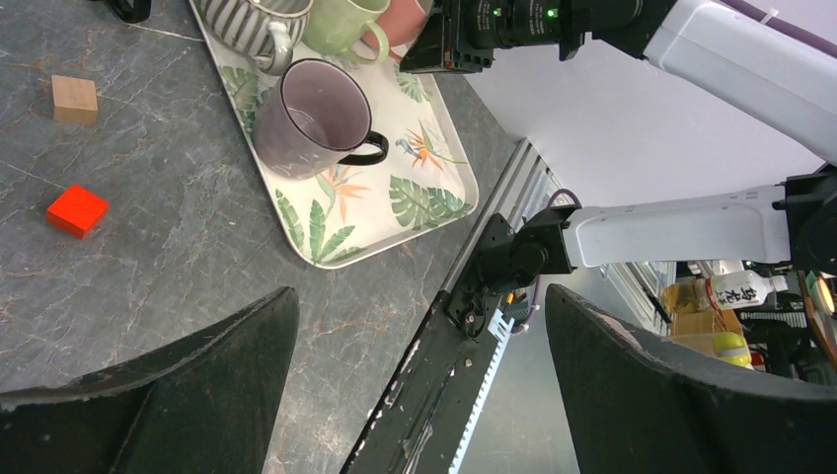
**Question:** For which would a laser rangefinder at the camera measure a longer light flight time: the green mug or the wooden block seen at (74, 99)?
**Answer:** The green mug

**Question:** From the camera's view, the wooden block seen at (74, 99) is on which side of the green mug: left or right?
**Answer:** Left

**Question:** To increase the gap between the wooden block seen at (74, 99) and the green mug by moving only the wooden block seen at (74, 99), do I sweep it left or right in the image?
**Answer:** Left

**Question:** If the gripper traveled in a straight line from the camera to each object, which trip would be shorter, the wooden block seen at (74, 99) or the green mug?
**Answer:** The wooden block

